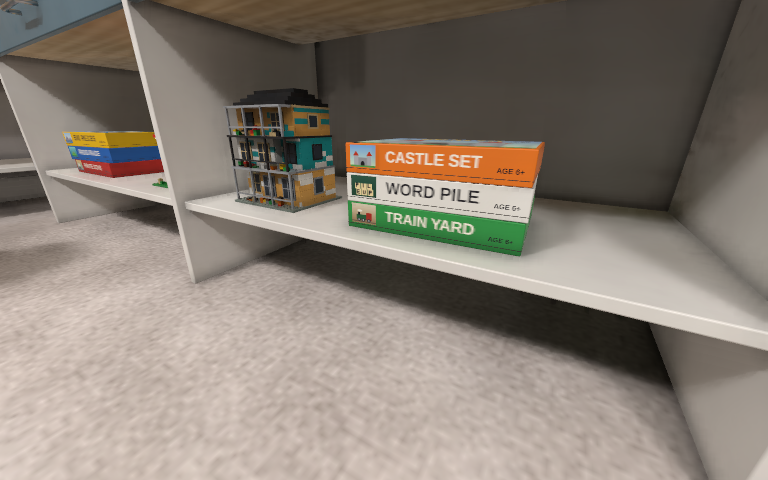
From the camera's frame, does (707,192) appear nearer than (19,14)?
Yes

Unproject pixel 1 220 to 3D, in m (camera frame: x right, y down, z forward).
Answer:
(-1.677, -0.086, 1.323)

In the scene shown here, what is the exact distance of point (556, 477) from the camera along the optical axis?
0.365m

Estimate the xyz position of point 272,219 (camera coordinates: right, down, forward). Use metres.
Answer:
(-0.224, -0.041, 0.605)

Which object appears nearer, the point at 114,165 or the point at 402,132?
the point at 402,132

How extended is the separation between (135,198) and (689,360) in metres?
2.036

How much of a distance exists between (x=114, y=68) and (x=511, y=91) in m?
1.681

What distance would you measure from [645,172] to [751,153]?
291 millimetres

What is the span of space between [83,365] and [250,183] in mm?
470

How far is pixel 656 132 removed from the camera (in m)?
0.659

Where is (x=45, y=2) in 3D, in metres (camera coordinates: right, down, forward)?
(-0.840, -0.590, 0.749)

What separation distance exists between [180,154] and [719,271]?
3.298 feet

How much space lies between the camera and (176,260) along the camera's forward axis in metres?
0.943

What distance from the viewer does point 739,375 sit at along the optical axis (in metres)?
0.348

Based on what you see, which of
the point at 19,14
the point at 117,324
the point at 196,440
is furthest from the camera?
the point at 19,14

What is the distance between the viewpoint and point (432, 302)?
72.6cm

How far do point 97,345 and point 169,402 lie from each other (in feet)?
0.838

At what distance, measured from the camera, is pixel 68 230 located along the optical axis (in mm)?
1203

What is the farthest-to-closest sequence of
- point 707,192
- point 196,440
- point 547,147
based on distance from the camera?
point 547,147 → point 707,192 → point 196,440

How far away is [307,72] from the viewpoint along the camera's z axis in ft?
3.267

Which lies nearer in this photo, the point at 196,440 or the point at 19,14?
the point at 196,440

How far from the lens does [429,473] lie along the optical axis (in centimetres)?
36.9

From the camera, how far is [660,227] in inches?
22.41
